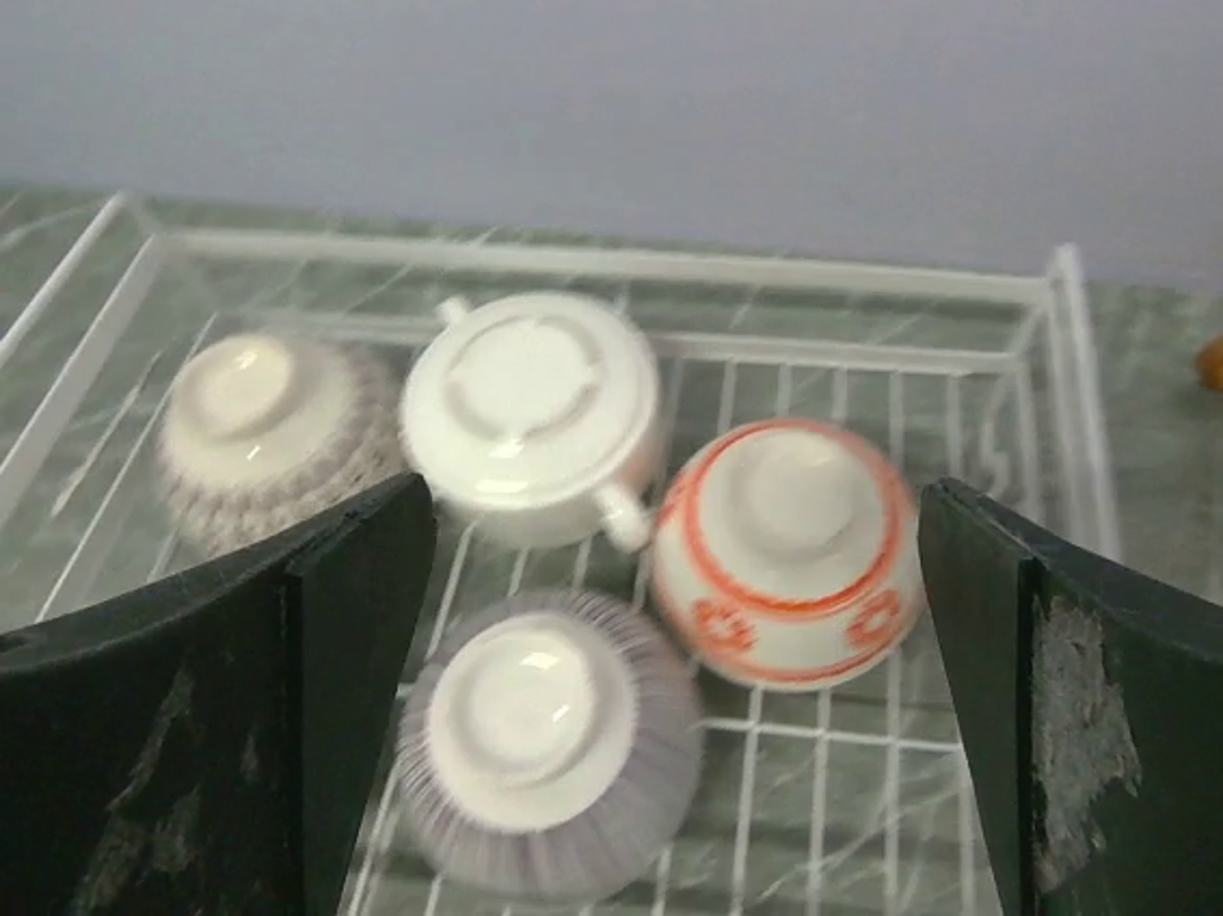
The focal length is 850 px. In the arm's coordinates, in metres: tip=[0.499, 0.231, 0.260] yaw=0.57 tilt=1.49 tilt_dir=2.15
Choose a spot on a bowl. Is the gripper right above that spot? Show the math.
Bowl: pixel (530, 402)
Where the gripper would land: (736, 770)
Offset right in the image: about -0.078 m
Offset up in the image: about 0.118 m
Image right, in the arm's axes = (cos(yaw), sin(yaw)) = (cos(0.57), sin(0.57)) = (0.842, 0.540)
Image up, in the arm's axes = (-sin(yaw), cos(yaw)) = (-0.540, 0.842)
Move = offset right * image right + offset up * image up = -0.078 * (0.842, 0.540) + 0.118 * (-0.540, 0.842) = (-0.129, 0.057) m
Target = tip + move = (0.499, 0.231) + (-0.129, 0.057) = (0.370, 0.288) m
Length of the move = sqrt((-0.129)^2 + 0.057^2) = 0.141 m
Lined up (within 0.02 m)? 0.141 >= 0.02, so no
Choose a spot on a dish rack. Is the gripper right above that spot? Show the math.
Dish rack: pixel (832, 806)
Where the gripper would land: (736, 770)
Offset right in the image: about 0.039 m
Offset up in the image: about -0.014 m
Image right, in the arm's axes = (cos(yaw), sin(yaw)) = (cos(0.57), sin(0.57)) = (0.842, 0.540)
Image up, in the arm's axes = (-sin(yaw), cos(yaw)) = (-0.540, 0.842)
Move = offset right * image right + offset up * image up = 0.039 * (0.842, 0.540) + (-0.014) * (-0.540, 0.842) = (0.040, 0.009) m
Target = tip + move = (0.499, 0.231) + (0.040, 0.009) = (0.539, 0.240) m
Length of the move = sqrt(0.040^2 + 0.009^2) = 0.041 m
Lined up (within 0.02 m)? 0.041 >= 0.02, so no
